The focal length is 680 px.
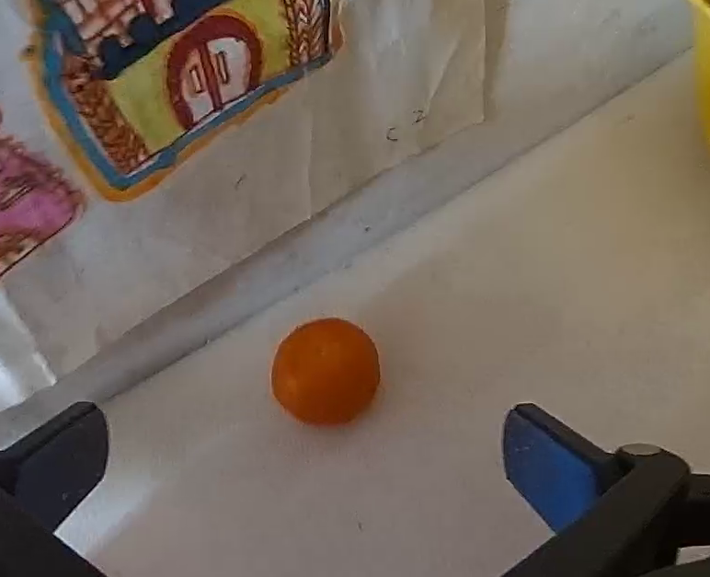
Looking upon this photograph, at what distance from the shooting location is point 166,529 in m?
0.204

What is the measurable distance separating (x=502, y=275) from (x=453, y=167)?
4.7cm

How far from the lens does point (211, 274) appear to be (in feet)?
0.717

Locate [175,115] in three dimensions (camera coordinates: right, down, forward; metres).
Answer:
(-0.047, -0.045, 0.172)

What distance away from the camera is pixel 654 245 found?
9.28 inches

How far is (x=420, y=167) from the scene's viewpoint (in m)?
0.249

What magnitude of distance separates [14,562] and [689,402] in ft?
0.652

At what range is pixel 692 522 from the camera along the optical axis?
8.0cm

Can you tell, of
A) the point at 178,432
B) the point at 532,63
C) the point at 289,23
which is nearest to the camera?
the point at 289,23

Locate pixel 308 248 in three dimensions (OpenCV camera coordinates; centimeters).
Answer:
(-1.6, -1.4, 24.2)

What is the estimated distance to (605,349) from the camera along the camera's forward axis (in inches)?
8.55

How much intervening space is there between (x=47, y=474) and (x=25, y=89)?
0.092m

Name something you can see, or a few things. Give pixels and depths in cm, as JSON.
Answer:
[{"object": "small orange", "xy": [326, 372], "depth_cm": 20.4}]

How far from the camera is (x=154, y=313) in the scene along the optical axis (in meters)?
0.213

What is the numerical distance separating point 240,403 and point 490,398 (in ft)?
0.271

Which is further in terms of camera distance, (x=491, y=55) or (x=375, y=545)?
(x=491, y=55)

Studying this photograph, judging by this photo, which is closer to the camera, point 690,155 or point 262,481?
point 262,481

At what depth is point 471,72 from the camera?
0.762ft
